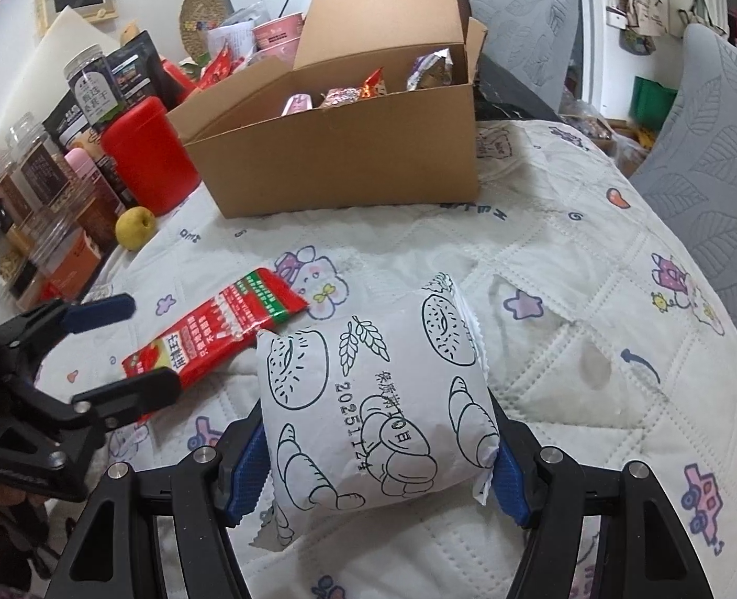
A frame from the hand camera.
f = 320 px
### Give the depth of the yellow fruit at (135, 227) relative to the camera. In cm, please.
29.7

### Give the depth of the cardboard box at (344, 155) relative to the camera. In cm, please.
20.2

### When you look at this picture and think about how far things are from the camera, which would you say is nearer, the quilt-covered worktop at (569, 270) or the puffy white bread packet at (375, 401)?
puffy white bread packet

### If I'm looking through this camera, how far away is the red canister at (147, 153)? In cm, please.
30.3

